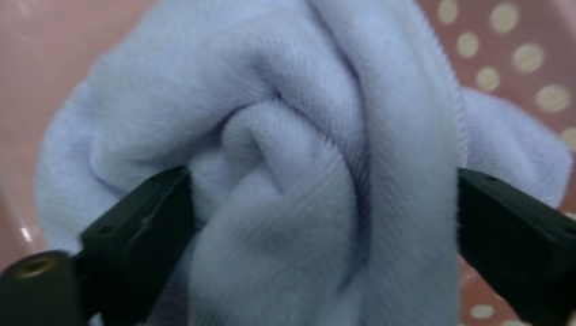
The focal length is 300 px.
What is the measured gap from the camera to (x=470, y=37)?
179 mm

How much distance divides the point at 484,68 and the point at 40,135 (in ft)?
0.805

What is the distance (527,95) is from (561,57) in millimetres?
36

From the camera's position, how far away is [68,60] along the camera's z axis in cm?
14.7

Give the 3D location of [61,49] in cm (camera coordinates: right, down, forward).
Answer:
(-11.4, -5.7, 14.7)

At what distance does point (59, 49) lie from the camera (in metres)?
0.147

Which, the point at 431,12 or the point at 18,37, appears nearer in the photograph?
the point at 18,37

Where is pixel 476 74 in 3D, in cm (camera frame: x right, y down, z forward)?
(11.3, -5.4, 17.6)

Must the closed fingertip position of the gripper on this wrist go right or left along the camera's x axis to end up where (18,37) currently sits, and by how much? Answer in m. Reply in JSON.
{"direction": "left", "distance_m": 0.142}

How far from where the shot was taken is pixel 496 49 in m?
0.179

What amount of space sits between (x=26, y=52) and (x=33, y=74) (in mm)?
11

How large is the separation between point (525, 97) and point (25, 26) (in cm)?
27.7

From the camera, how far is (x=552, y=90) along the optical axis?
18.0 centimetres

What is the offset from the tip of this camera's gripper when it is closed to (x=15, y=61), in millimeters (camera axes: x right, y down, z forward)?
(-142, -57, 29)

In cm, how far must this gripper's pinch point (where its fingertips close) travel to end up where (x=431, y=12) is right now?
14.1

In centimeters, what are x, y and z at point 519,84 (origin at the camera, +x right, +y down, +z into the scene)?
(14.1, -4.8, 17.8)

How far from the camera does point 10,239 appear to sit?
0.433ft

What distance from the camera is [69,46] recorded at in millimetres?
148

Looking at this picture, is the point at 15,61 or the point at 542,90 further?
the point at 542,90

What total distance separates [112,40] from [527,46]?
242 millimetres

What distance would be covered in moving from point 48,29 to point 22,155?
64mm

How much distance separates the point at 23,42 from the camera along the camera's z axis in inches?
5.67

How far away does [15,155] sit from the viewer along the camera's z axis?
0.138 m
